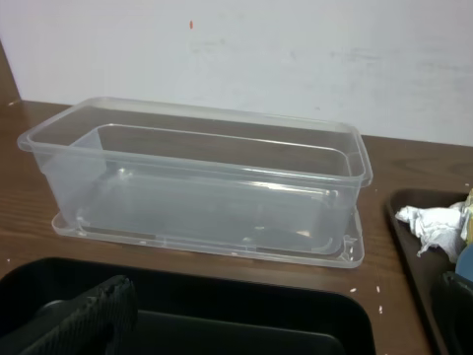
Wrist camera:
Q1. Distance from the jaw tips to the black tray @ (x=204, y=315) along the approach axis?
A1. 0.114 m

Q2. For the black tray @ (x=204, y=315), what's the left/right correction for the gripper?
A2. 0.063 m left

